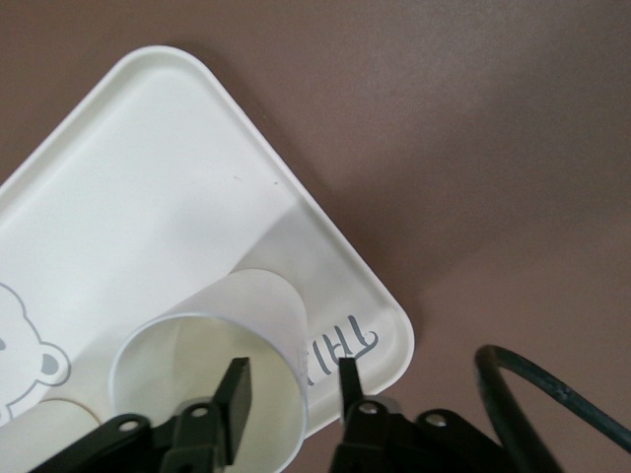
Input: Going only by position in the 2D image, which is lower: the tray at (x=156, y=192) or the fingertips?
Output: The fingertips.
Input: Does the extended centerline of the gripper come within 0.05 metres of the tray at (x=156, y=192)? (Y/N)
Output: N.
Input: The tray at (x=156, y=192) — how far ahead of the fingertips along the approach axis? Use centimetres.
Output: 5.8 centimetres.
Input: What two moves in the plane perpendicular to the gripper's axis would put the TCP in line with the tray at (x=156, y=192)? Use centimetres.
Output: Left: 7.8 centimetres and up: 7.9 centimetres.
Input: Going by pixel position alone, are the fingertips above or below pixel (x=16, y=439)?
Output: Above.
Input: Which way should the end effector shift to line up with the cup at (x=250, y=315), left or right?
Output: Left.
